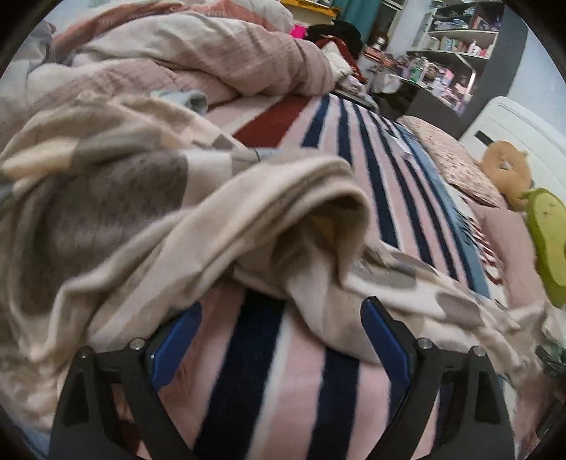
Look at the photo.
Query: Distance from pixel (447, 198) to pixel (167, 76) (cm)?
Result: approx 68.1 cm
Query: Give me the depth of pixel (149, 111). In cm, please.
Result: 11.6 cm.
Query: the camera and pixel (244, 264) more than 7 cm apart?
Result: Yes.
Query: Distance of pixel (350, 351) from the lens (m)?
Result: Estimated at 0.143 m.
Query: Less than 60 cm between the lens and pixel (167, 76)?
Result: Yes.
